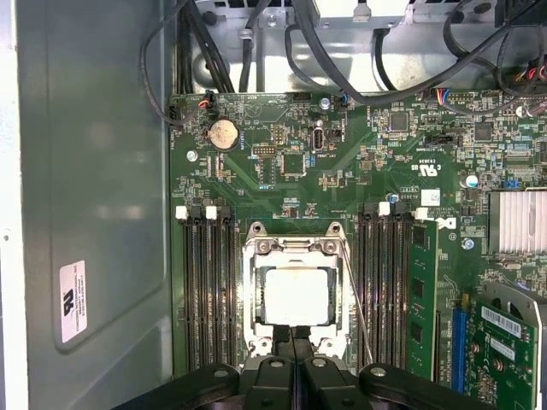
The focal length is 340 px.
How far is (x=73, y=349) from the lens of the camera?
137 mm

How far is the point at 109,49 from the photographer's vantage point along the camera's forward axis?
0.543 feet

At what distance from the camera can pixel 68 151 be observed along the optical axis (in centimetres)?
13.3

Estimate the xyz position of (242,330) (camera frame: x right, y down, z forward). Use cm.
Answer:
(-2.1, 8.9, 24.5)

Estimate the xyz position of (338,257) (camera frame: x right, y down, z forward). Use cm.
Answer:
(4.6, 3.4, 23.5)

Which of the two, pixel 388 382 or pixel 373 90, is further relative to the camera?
pixel 373 90

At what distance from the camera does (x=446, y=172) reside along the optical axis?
0.773 ft

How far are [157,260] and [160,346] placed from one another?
6.3 cm

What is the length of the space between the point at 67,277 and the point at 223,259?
0.120 metres

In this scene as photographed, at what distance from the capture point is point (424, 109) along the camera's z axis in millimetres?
235

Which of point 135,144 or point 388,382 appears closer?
point 388,382

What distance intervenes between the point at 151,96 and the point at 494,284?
9.35 inches

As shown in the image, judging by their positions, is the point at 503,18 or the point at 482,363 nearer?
the point at 503,18

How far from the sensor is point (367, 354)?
24.0 cm

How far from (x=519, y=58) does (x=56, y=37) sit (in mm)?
287

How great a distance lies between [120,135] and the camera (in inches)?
6.93

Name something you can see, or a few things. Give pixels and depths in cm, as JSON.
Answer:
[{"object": "cpu", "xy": [297, 295], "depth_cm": 23.5}, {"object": "thin locking lever", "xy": [358, 302], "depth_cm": 23.7}]

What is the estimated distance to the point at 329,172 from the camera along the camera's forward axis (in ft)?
0.785
